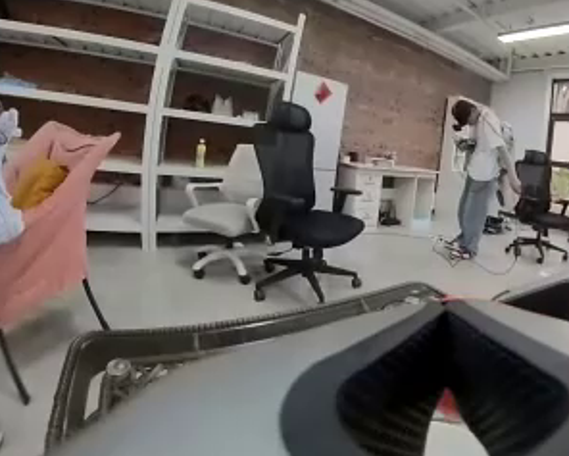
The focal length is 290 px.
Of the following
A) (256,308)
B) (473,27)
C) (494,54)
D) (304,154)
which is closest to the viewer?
(256,308)

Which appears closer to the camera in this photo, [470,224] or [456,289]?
[456,289]

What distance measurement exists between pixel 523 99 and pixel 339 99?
2.909m

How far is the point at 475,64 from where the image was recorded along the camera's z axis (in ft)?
8.972

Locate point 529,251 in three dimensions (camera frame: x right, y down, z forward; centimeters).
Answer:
(220.9, 34.5, 208.3)

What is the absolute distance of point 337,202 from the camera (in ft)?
6.116

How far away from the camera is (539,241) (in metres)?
1.900

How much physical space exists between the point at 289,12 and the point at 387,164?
5.888ft

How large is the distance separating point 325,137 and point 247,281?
49.89 inches

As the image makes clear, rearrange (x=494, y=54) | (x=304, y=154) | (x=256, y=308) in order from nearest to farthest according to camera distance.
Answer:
1. (x=256, y=308)
2. (x=304, y=154)
3. (x=494, y=54)

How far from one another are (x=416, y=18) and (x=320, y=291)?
10.793 feet

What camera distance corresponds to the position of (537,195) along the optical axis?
1941mm

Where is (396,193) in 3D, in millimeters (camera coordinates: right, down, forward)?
(1187, -355, 2994)

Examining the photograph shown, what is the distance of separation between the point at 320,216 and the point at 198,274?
750 mm

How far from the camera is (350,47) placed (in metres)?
2.592

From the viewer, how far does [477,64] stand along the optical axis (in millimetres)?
2714

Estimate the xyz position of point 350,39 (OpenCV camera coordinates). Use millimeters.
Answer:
(527, -1910, 2561)

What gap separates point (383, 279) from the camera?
5.924 feet

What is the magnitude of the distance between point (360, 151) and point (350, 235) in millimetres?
1729

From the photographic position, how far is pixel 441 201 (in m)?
3.244

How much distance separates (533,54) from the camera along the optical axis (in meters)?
2.440

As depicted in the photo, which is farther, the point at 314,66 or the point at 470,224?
the point at 314,66

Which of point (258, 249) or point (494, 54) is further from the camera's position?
point (494, 54)
